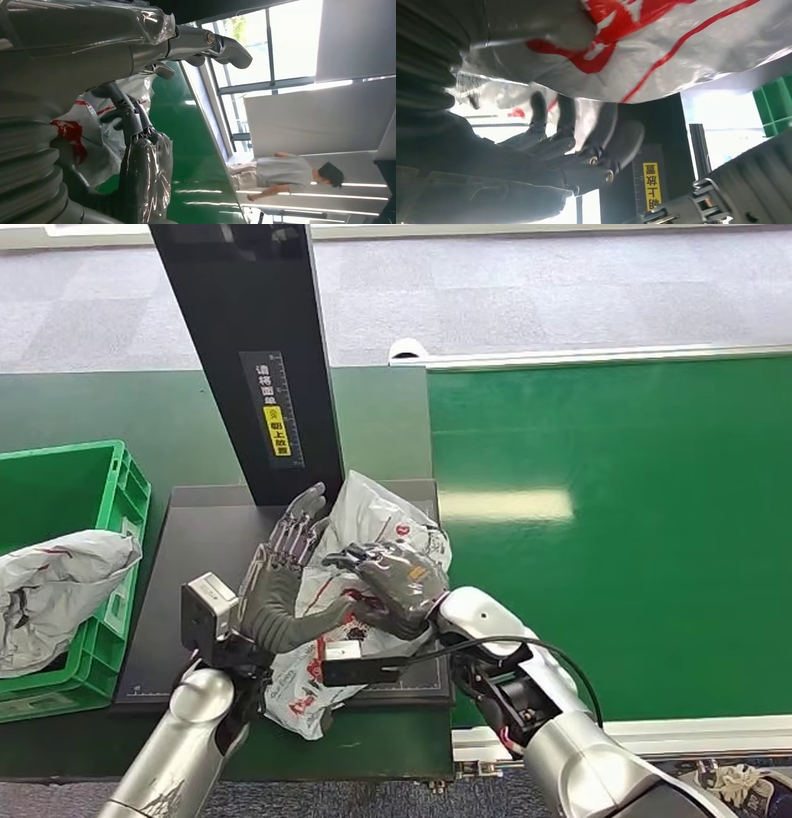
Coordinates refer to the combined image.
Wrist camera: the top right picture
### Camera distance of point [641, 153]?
about 260 millimeters

